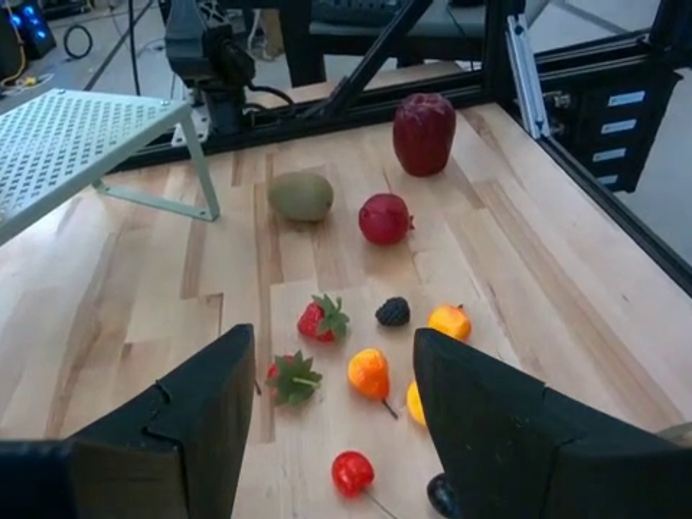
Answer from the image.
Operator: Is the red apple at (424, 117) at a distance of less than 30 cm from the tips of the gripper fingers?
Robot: Nope
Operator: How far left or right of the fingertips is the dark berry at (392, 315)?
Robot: Right: 6.7 cm
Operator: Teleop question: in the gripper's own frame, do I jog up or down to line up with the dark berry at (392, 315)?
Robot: Down
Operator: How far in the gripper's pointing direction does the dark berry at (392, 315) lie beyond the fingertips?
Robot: 23.1 cm
